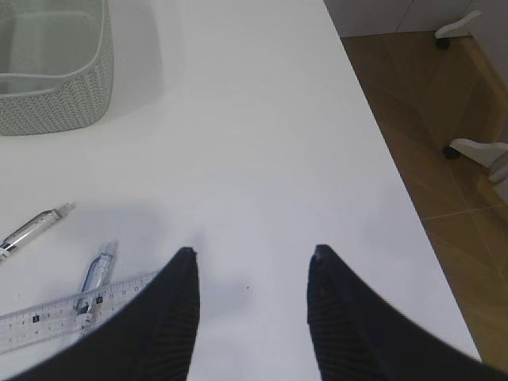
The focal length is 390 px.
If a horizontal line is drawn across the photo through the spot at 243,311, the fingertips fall above it.
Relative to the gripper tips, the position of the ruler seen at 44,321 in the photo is lower.
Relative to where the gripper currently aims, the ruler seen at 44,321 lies 16.2 cm left and 16.2 cm down.
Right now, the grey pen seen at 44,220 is 29.3 cm from the gripper tips.
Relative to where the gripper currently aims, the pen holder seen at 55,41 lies 22.0 cm left and 2.6 cm up.
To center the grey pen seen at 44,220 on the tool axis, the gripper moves 18.0 cm left and 10.7 cm down.
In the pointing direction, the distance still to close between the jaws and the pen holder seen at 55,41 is 38.6 cm.
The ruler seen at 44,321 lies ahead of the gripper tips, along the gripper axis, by 14.1 cm.
